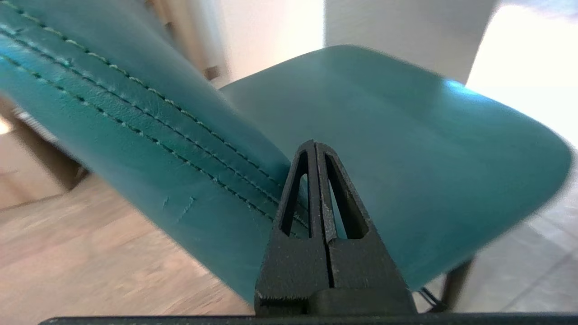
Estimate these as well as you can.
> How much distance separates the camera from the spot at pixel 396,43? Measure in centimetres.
approximately 74.4 centimetres
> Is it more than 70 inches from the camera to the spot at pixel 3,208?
no
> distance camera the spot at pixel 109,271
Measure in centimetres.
approximately 95.2 centimetres
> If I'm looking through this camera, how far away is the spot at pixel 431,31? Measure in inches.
approximately 30.6 inches
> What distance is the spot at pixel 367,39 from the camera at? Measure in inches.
approximately 27.4 inches
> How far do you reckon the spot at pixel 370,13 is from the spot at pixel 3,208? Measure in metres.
approximately 1.559 metres
